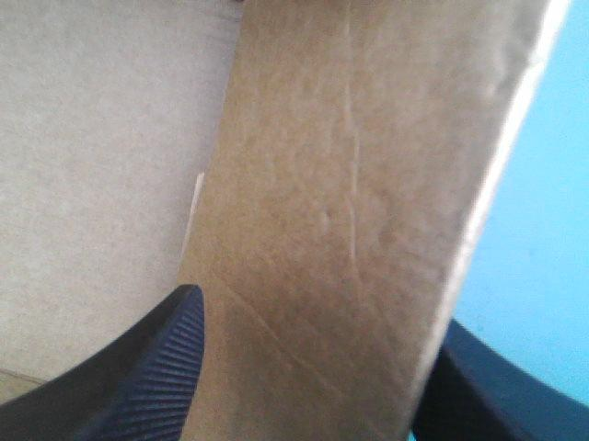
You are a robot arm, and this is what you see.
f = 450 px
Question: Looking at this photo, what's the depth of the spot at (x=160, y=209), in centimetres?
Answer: 19.3 cm.

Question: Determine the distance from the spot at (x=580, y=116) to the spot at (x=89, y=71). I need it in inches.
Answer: About 7.7 in.

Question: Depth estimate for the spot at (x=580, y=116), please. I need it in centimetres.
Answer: Around 17.9 cm.

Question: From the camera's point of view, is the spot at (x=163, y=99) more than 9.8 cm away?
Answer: yes

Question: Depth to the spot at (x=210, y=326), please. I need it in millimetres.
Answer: It's 148 mm away.

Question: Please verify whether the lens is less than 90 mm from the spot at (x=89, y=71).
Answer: no

